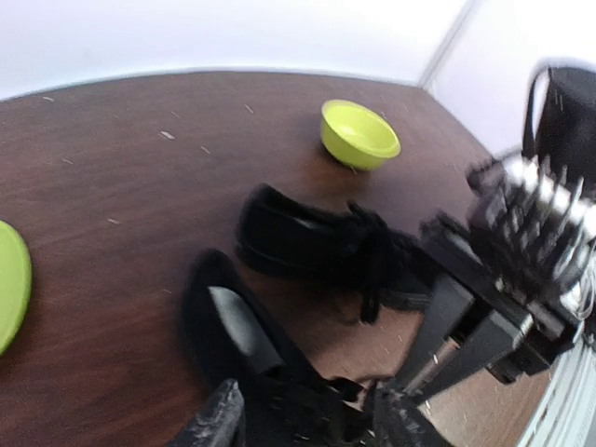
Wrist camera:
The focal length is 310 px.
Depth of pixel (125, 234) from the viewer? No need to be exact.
10 inches.
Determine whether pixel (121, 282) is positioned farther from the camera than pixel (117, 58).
No.
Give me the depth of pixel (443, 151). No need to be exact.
23 inches.
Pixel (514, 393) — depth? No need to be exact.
11 inches.
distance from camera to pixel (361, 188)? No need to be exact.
16 inches.
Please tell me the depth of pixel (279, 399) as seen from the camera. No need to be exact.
7 inches.
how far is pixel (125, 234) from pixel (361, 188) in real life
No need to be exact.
12 inches.
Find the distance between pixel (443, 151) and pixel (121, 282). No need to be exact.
24 inches.
